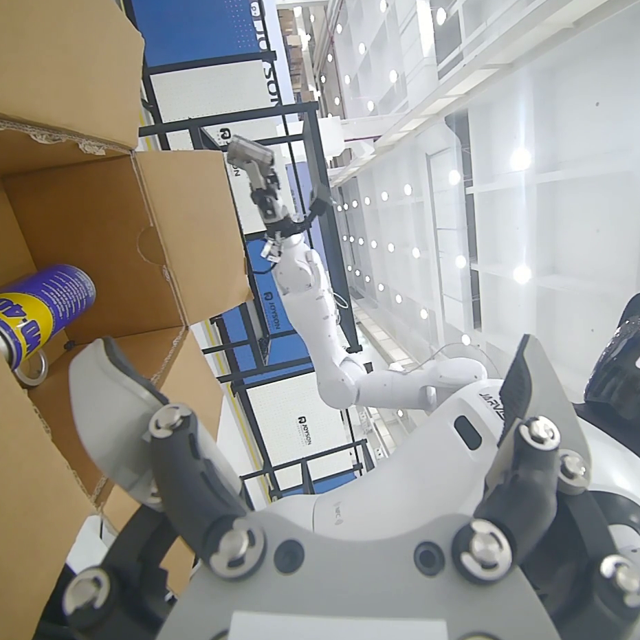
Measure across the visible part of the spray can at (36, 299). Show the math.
True size: about 6.4 cm
Edges: (24, 277), (56, 334)
Apparent size = sqrt((56 - 24)^2 + (334 - 277)^2) = 65 px
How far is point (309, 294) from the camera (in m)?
0.71
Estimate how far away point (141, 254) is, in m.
0.41
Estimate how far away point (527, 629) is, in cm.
4.8
